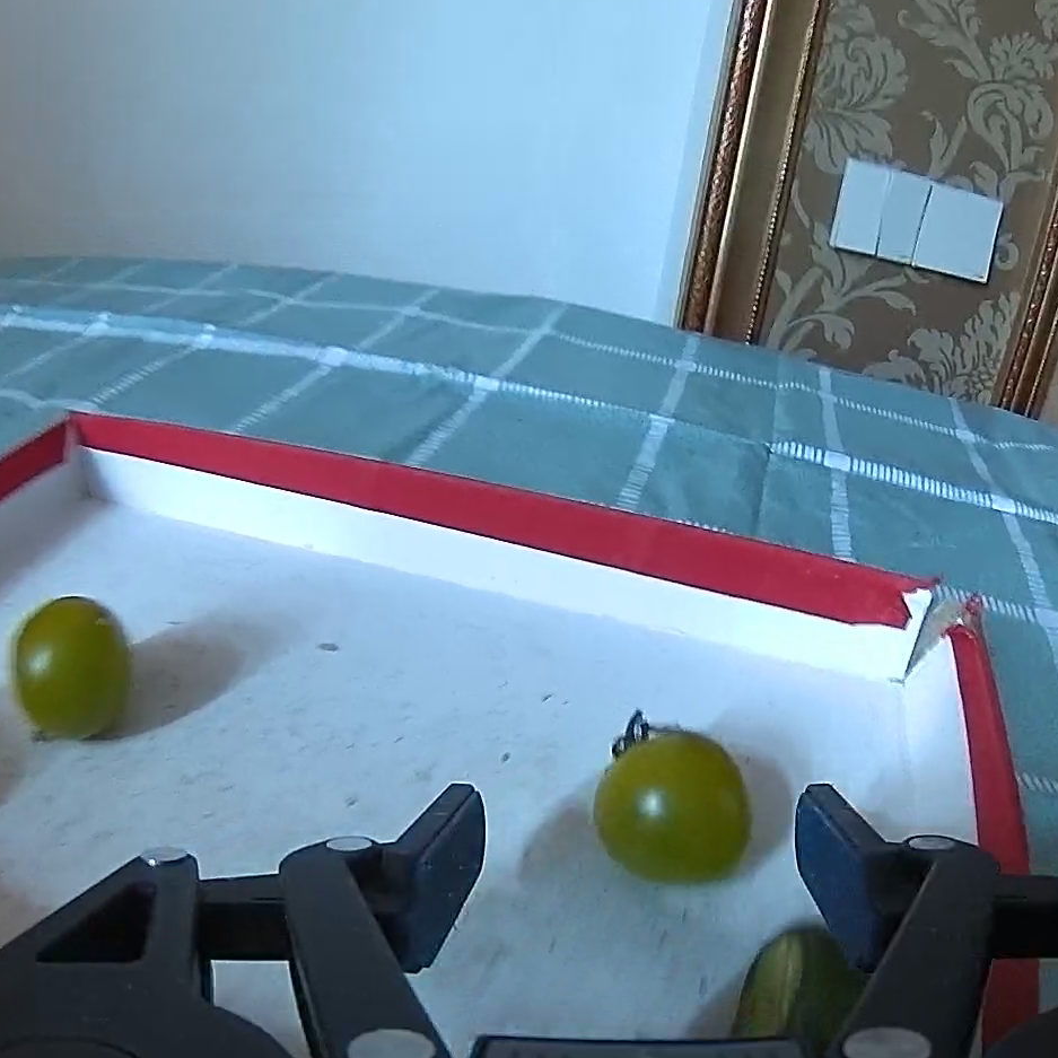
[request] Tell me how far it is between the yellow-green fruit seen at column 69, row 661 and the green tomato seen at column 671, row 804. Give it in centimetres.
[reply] 14.5 centimetres
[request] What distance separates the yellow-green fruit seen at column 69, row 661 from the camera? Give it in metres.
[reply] 0.167 metres
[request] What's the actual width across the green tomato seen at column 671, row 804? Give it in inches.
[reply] 1.3 inches
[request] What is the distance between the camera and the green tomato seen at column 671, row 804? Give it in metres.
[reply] 0.171 metres
